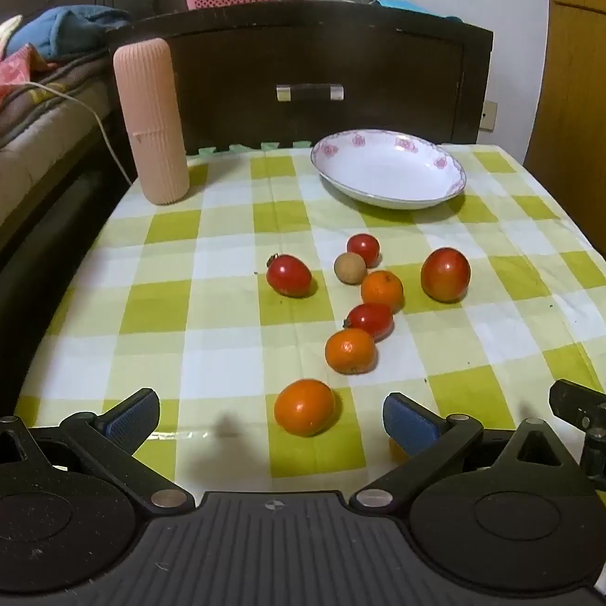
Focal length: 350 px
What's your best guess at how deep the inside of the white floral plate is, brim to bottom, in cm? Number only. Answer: 3
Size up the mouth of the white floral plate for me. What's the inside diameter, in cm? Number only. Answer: 17
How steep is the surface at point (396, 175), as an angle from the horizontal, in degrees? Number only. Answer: 5
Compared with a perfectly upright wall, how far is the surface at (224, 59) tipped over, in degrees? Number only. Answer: 1
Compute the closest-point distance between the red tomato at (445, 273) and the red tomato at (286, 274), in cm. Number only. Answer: 9
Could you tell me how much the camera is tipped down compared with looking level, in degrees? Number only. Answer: 48
